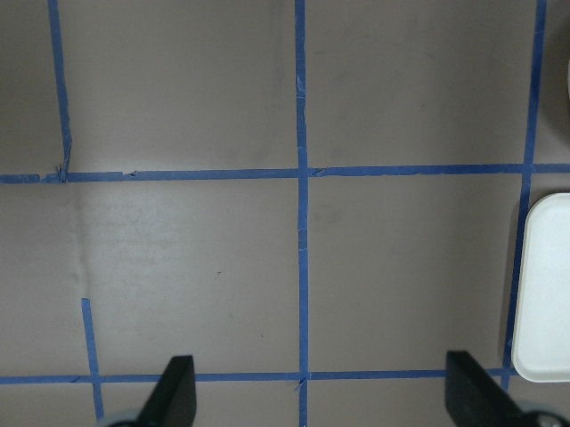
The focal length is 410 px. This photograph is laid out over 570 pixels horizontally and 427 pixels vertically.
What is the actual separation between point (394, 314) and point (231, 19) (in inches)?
14.23

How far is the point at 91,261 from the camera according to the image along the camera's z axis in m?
0.460

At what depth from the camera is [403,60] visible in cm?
41.6

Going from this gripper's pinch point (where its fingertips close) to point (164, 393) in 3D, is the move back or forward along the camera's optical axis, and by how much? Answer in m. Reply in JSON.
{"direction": "back", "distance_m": 0.041}

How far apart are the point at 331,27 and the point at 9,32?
32.1 cm

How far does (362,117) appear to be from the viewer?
428 mm

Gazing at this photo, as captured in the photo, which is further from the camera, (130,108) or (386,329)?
(386,329)

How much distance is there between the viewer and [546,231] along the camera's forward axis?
1.481 feet

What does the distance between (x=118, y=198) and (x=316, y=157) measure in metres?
0.217

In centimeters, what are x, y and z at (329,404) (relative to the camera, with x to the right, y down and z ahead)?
(5.1, 23.0, 49.8)

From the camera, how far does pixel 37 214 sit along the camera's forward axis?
448 mm

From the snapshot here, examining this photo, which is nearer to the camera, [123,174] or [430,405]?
[123,174]

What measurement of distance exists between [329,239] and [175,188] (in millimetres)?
176

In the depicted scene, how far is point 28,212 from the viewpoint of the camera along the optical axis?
0.447 m

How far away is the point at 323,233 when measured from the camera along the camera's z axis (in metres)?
0.454

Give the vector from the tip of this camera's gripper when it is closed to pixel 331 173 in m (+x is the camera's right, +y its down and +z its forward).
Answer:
(0.036, -0.101, 0.280)

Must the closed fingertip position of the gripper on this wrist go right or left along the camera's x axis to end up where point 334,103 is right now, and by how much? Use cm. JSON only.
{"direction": "right", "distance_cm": 3.7}

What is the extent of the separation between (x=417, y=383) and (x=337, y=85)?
35.6cm

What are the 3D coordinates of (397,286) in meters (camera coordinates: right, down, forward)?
(0.125, 0.083, 0.467)

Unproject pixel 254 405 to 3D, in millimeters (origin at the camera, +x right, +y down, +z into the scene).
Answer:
(-39, 231, 498)

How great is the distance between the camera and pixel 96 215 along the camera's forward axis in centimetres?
44.9

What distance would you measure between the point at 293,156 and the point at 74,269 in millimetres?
274

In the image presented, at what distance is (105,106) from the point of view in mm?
425

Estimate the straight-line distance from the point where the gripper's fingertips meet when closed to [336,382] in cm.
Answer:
36.5
